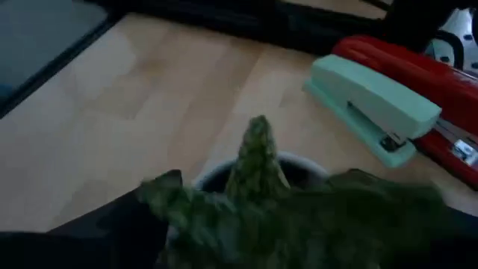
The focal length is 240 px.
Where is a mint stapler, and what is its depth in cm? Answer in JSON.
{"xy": [385, 112], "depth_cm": 18.5}
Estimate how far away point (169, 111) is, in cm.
23.3
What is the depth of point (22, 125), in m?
0.223
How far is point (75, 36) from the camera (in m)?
0.299
